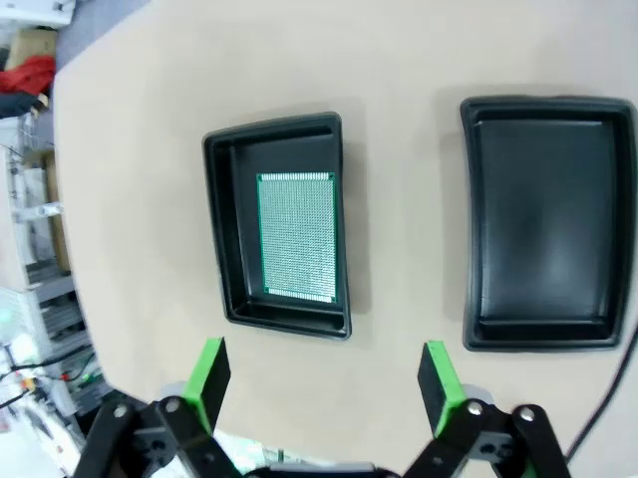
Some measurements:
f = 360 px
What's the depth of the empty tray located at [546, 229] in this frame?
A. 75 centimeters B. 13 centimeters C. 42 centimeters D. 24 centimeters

D.

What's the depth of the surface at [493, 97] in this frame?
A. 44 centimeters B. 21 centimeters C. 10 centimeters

B.

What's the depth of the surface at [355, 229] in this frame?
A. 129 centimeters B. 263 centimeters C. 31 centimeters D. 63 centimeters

C.

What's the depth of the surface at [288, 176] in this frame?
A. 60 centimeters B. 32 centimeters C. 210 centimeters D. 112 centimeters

B.

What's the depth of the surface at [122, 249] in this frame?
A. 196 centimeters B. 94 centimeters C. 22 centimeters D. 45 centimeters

D.

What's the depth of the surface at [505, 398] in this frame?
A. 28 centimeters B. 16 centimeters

A.

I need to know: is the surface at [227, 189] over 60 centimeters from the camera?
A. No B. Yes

A.

